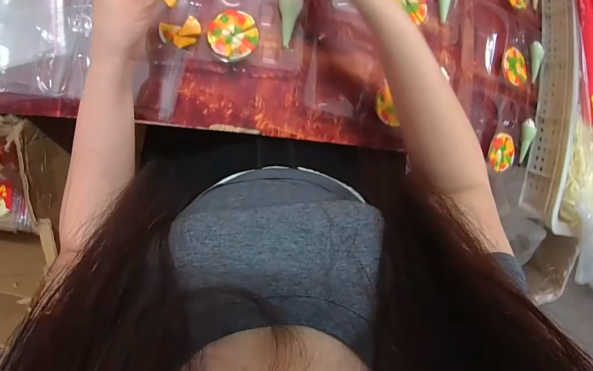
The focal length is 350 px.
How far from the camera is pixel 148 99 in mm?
374

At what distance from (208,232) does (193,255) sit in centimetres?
2.0

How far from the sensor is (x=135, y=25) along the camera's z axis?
23.6 centimetres

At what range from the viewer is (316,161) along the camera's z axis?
0.43 meters

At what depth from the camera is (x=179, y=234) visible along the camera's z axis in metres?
0.23

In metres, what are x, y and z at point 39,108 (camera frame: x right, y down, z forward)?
(-0.316, -0.094, 0.341)

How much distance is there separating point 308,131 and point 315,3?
6.05 inches

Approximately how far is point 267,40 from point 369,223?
25.2 cm

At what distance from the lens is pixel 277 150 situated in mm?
423

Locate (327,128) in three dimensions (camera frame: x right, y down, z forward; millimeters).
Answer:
(38, -68, 418)

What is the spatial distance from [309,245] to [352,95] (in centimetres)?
24.7

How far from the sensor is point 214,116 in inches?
15.41

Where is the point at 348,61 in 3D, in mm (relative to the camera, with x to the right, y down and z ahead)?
(68, -149, 409)

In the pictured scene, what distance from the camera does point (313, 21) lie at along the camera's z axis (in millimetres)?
379

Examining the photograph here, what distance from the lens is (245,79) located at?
0.39 m

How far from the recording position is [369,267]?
0.716ft

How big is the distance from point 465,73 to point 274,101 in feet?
0.90
